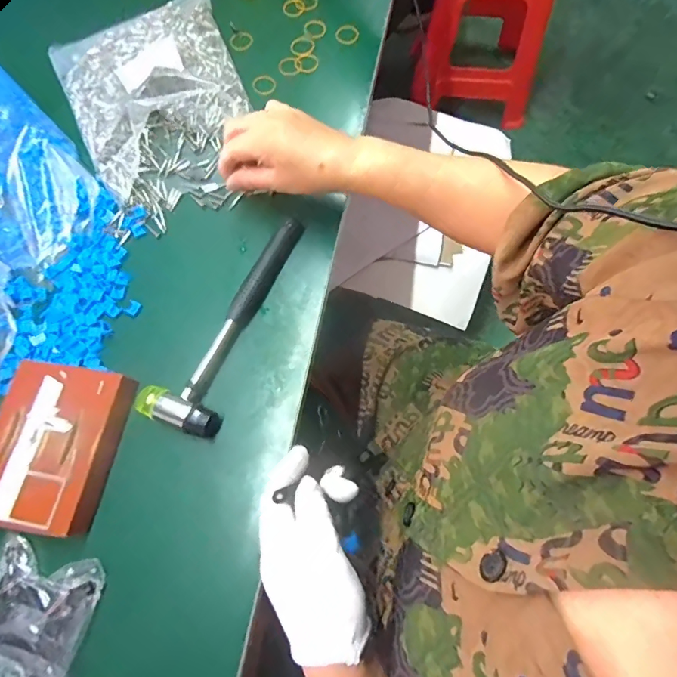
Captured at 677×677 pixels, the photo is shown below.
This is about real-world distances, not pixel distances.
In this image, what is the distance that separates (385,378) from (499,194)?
11.87 inches

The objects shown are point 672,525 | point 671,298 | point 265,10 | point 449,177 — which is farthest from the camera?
point 265,10

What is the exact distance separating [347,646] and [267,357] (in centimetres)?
24.4

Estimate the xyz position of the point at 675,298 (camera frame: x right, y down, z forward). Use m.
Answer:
(0.161, -0.019, 0.199)

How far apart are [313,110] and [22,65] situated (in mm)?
458

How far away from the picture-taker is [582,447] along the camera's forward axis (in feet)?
0.676

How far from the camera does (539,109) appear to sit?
1451mm

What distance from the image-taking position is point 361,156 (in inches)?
15.78

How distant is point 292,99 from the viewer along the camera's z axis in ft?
2.509

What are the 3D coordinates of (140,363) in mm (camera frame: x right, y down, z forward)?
(-197, 25, 443)

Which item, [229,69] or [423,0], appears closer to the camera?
[229,69]

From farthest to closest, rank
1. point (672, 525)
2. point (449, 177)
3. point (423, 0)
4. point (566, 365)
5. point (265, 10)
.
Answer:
point (423, 0)
point (265, 10)
point (449, 177)
point (566, 365)
point (672, 525)

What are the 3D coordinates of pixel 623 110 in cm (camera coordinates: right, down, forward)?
(108.0, -86.2, 154.9)

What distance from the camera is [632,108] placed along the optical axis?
154.1 centimetres

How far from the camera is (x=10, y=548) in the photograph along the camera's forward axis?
1.300ft

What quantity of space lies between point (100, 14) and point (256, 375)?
662mm

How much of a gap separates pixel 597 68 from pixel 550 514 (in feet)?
6.427

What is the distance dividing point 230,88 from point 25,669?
603 millimetres

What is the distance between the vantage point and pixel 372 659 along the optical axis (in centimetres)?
31.8

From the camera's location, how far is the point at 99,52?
554mm

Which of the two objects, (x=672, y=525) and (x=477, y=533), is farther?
(x=477, y=533)

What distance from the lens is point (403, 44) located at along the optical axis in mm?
1299
